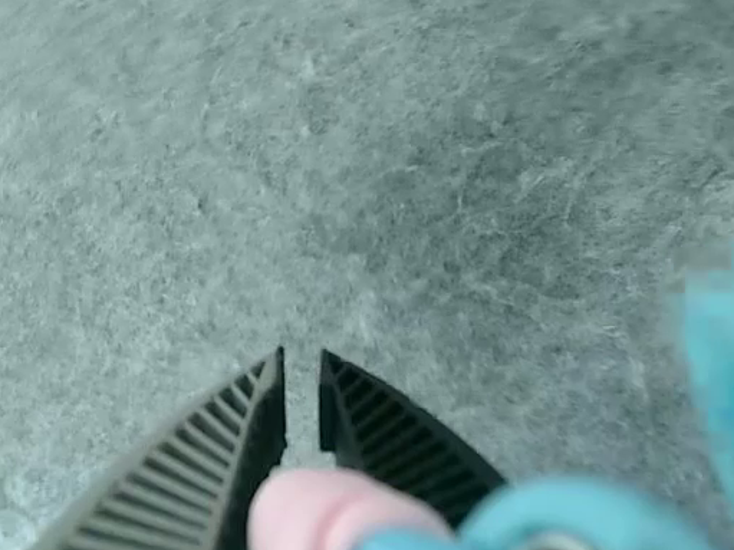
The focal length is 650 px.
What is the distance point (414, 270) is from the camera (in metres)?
0.240

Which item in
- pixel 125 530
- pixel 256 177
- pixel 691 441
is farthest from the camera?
pixel 256 177

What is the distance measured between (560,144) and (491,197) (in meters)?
0.030

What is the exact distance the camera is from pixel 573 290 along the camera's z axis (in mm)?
225

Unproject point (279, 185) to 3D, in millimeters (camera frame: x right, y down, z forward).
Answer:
(-35, -35, 257)

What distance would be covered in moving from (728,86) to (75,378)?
0.273m

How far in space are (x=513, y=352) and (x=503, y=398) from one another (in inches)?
0.65

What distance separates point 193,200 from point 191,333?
55mm

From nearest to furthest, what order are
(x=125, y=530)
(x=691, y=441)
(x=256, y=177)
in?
1. (x=125, y=530)
2. (x=691, y=441)
3. (x=256, y=177)

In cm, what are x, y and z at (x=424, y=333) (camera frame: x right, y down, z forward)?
(2.1, 2.2, 23.7)

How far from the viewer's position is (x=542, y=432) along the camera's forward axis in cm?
22.4

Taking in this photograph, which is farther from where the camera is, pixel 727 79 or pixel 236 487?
pixel 727 79

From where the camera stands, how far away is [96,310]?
27.7cm

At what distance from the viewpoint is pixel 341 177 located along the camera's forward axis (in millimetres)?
250

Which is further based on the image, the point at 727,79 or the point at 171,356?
the point at 171,356

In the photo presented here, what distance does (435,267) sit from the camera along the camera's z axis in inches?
9.35

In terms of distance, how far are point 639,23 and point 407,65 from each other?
82mm

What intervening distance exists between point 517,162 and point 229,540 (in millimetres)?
181

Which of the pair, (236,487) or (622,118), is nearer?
(236,487)

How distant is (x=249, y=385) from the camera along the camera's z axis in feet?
0.367

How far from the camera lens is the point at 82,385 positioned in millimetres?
277

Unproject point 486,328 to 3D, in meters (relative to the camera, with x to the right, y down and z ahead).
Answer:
(0.042, 0.019, 0.231)

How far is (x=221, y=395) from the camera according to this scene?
4.20 inches
